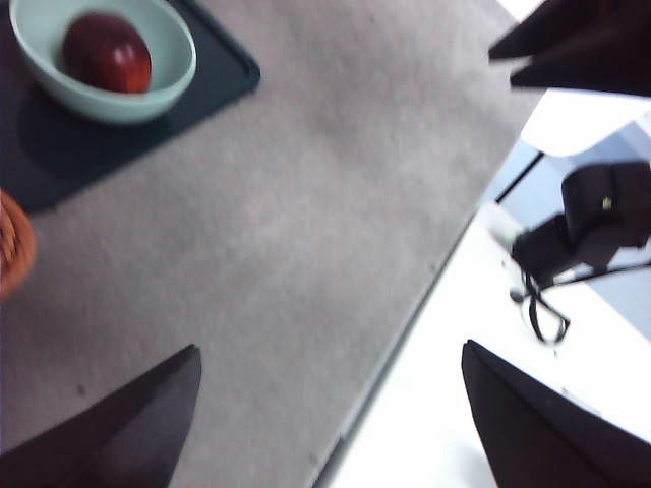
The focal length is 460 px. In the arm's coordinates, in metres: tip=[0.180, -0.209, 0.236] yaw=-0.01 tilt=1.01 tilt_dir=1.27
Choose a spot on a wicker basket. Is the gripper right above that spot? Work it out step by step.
Wicker basket: at (16, 234)
Spot straight below the gripper: (194, 470)
Gap right in the image ≈ -0.120 m
Gap up in the image ≈ 0.098 m
Image right, in the arm's axes = (cos(yaw), sin(yaw)) = (cos(-0.01), sin(-0.01)) = (1.000, -0.010)
Image up, in the arm's axes = (-sin(yaw), cos(yaw)) = (0.010, 1.000)
Move = gap right × image right + gap up × image up = -0.120 × (1.000, -0.010) + 0.098 × (0.010, 1.000) = (-0.119, 0.099) m
Goal = tip + move = (0.180, -0.209) + (-0.119, 0.099) = (0.061, -0.110) m
Distance to move = √((-0.119)² + 0.099²) = 0.155 m
Lined up (within 0.02 m)? 0.155 ≥ 0.02, so no
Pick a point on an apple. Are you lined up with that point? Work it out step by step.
Apple: at (107, 56)
Spot straight below the gripper: (194, 470)
Gap right in the image ≈ -0.114 m
Gap up in the image ≈ 0.251 m
Image right, in the arm's axes = (cos(yaw), sin(yaw)) = (cos(-0.01), sin(-0.01)) = (1.000, -0.010)
Image up, in the arm's axes = (-sin(yaw), cos(yaw)) = (0.010, 1.000)
Move = gap right × image right + gap up × image up = -0.114 × (1.000, -0.010) + 0.251 × (0.010, 1.000) = (-0.111, 0.252) m
Goal = tip + move = (0.180, -0.209) + (-0.111, 0.252) = (0.069, 0.043) m
Distance to move = √((-0.111)² + 0.252²) = 0.275 m
Lined up (within 0.02 m)? 0.275 ≥ 0.02, so no
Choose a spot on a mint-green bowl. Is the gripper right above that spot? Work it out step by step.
Mint-green bowl: at (39, 20)
Spot straight below the gripper: (194, 470)
Gap right in the image ≈ -0.169 m
Gap up in the image ≈ 0.283 m
Image right, in the arm's axes = (cos(yaw), sin(yaw)) = (cos(-0.01), sin(-0.01)) = (1.000, -0.010)
Image up, in the arm's axes = (-sin(yaw), cos(yaw)) = (0.010, 1.000)
Move = gap right × image right + gap up × image up = -0.169 × (1.000, -0.010) + 0.283 × (0.010, 1.000) = (-0.166, 0.285) m
Goal = tip + move = (0.180, -0.209) + (-0.166, 0.285) = (0.014, 0.076) m
Distance to move = √((-0.166)² + 0.285²) = 0.330 m
Lined up (within 0.02 m)? 0.330 ≥ 0.02, so no
